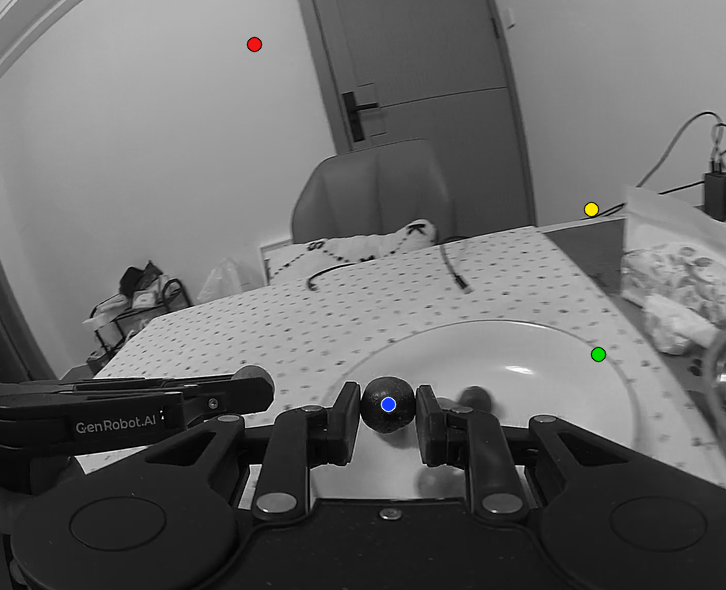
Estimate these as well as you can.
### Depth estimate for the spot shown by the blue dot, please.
12.2 centimetres

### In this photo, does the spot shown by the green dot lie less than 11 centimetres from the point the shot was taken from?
nope

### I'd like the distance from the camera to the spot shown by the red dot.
145.2 centimetres

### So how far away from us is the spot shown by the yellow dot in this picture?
115.7 centimetres

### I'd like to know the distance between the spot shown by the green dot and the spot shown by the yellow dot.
118.4 centimetres

